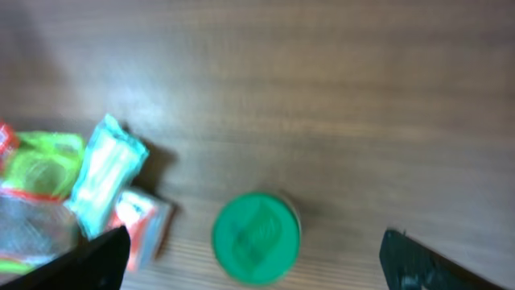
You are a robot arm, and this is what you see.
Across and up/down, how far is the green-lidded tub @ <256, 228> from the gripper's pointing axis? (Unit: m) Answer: Right: 0.001 meters, down: 0.059 meters.
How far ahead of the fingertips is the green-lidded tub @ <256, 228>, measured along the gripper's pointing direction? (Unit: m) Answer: 0.071 meters.
